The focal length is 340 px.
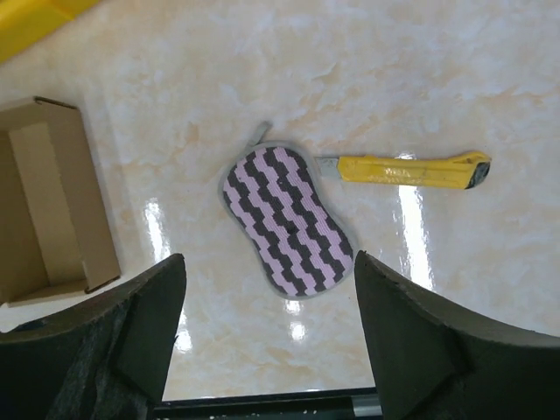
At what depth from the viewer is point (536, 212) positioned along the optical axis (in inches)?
11.75

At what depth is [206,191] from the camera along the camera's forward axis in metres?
0.339

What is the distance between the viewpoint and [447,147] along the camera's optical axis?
30.3 cm

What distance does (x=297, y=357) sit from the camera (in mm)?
348

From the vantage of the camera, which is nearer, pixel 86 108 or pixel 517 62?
pixel 517 62

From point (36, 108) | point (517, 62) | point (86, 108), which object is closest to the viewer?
point (517, 62)

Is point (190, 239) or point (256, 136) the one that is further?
point (190, 239)

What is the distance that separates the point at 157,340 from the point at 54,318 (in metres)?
0.035

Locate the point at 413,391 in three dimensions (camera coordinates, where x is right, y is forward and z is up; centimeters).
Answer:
(3.5, 9.0, -4.7)

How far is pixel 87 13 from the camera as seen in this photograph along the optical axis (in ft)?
1.097

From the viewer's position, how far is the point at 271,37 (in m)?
0.313

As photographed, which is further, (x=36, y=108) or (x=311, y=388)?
(x=311, y=388)

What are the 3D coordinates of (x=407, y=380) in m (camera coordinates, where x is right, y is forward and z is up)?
(0.035, 0.093, -0.046)

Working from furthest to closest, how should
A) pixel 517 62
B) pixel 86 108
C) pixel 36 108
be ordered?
pixel 86 108 > pixel 36 108 > pixel 517 62

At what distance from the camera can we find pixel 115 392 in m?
0.080

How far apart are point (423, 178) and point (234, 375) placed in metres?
0.273

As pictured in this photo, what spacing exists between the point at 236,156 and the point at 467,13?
23.5 centimetres

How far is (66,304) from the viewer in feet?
1.235

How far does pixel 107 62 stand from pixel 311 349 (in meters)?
0.352

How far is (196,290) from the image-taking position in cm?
35.4

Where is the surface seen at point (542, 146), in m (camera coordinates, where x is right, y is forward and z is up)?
(0.226, 0.292, 0.057)

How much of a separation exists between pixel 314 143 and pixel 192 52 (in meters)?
0.146

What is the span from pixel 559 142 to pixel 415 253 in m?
0.152
